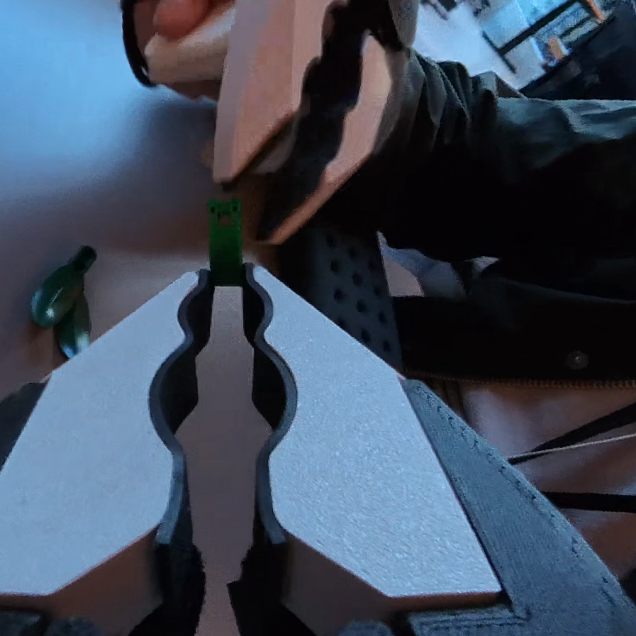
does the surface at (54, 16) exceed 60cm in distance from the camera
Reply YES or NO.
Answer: NO.
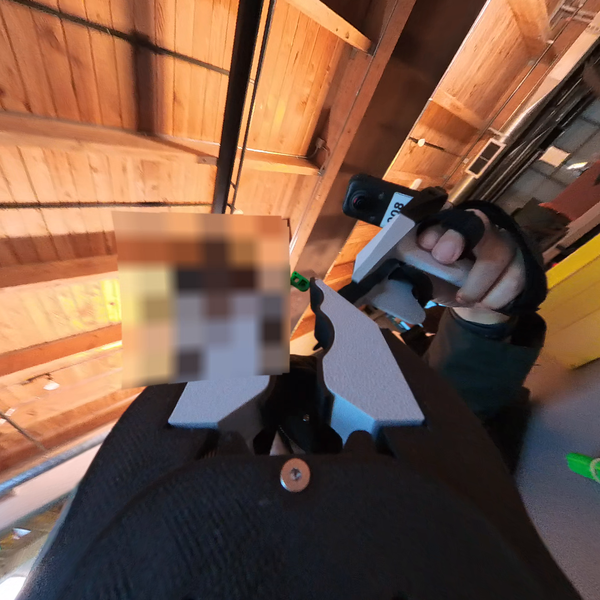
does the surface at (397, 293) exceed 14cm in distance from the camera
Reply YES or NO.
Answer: YES.
